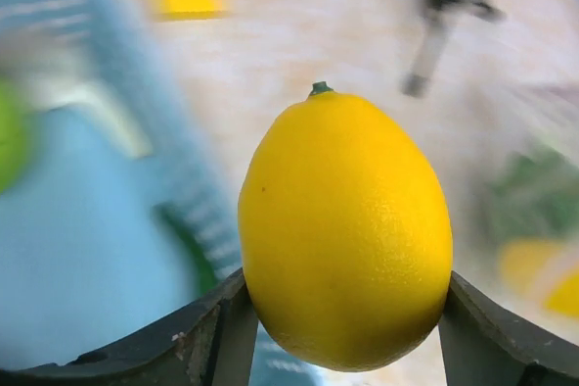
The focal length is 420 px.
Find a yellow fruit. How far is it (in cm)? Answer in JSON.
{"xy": [346, 228], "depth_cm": 10.1}
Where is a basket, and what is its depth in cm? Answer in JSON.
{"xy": [58, 233], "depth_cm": 27.5}
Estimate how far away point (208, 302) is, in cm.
10.9
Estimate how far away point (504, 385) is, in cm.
8.2
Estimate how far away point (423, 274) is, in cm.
10.8
